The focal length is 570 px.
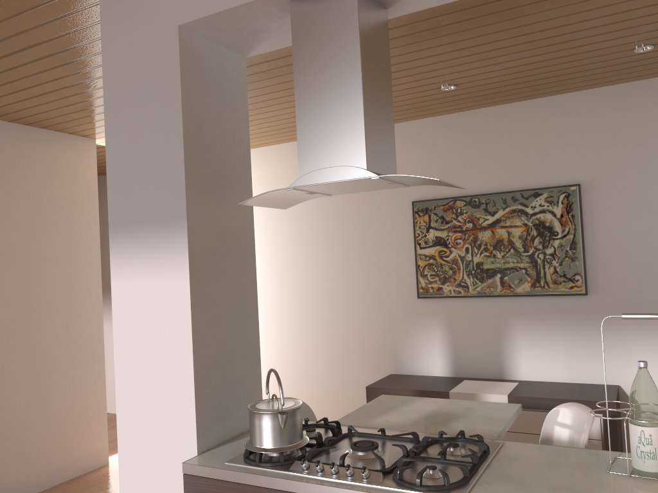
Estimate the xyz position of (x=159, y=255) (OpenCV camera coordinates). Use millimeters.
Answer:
(-617, 34, 2078)

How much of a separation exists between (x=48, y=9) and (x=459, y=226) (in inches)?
125

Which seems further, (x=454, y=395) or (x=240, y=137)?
(x=454, y=395)

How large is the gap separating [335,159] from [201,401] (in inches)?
38.4

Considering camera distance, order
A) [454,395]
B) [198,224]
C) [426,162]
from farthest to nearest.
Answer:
[426,162] > [454,395] > [198,224]

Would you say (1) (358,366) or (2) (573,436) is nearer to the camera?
(2) (573,436)

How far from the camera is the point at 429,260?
4626mm

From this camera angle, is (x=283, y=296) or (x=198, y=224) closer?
(x=198, y=224)

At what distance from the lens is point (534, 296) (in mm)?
4234

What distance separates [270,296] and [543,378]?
249 centimetres

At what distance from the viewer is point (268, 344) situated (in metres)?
5.40

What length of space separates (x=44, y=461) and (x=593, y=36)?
4599 millimetres

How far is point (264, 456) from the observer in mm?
1901

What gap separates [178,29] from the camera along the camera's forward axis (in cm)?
204

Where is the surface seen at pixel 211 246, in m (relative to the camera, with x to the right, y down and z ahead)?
(-0.44, 0.00, 2.12)

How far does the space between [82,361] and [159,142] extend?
3086 mm

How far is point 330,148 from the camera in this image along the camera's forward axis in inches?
71.8

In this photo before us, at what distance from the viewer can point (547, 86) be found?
395 cm

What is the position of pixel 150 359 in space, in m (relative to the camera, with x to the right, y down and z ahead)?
(-0.66, 0.42, 2.10)

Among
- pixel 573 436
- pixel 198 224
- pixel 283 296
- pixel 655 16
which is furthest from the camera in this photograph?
pixel 283 296

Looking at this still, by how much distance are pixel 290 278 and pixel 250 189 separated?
2.97 metres

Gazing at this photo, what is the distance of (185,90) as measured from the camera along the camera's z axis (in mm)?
2051

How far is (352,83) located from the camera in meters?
1.79
